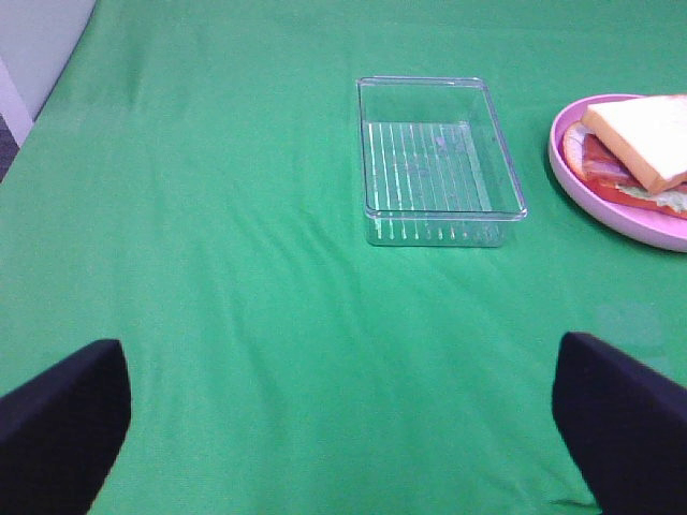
Q: distance camera the spot at 184,232
A: 18.4 in.
Q: Is it the spot at 139,470 or the spot at 651,208 that's closer to the camera?
A: The spot at 139,470.
Q: How far into the scene is the spot at 609,237, counting from the camera?
A: 19.2 in.
Q: Which one is deeper in the image, the spot at 93,152 or the spot at 530,332?
A: The spot at 93,152.
Q: Need depth of the spot at 438,247 from the camera.
A: 18.5 in.
Q: Not the pixel distance, the real one: how far is the spot at 438,247 from the spot at 93,152?
A: 13.7 in.
Q: Let me check the distance from the spot at 139,470 to the spot at 184,232.
A: 7.8 in.
